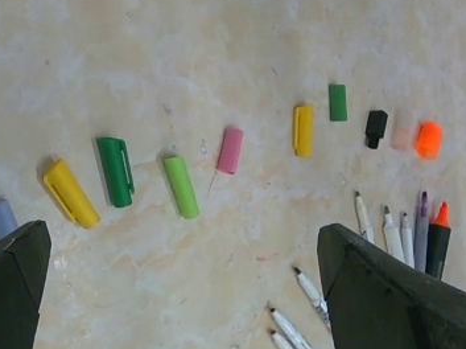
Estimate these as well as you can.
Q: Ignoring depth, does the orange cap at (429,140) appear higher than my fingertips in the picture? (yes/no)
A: Yes.
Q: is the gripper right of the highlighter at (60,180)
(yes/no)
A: Yes
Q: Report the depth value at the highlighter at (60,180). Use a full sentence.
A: The highlighter at (60,180) appears at a camera distance of 10.9 inches.
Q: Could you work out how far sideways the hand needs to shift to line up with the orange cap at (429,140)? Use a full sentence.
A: To line the gripper up with the orange cap at (429,140), it needs to move 9.5 inches right.
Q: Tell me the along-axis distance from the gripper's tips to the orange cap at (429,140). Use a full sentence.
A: The remaining forward travel before the fingers are even with the orange cap at (429,140) is 10.7 inches.
